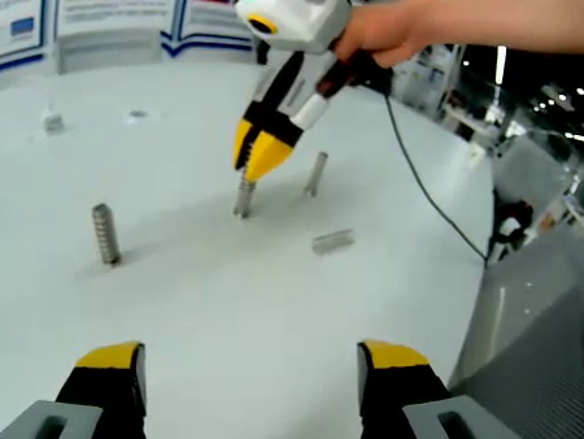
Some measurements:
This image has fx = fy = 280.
| depth reading for point <360, 335> | 8.4 inches |
| nearer to lens (the loose spring at <332, 239> / point <188, 59>) | the loose spring at <332, 239> |
| point <147, 129> depth value | 15.3 inches |
| d_depth(point <51, 164>, point <208, 398>) | 4.4 inches |
| camera range to point <377, 131> | 29.1 inches |
| point <55, 87> depth from viewpoint | 19.1 inches |
